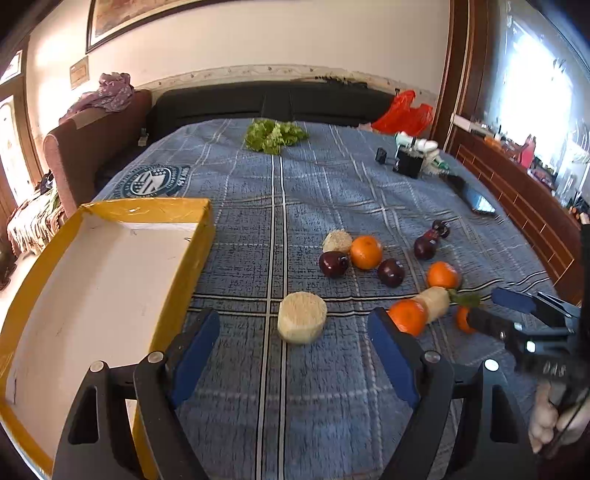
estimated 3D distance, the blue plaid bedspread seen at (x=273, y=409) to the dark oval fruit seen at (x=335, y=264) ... 134 mm.
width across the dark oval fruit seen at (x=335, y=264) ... 29 mm.
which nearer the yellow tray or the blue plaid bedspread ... The blue plaid bedspread.
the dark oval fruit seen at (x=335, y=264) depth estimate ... 205 mm.
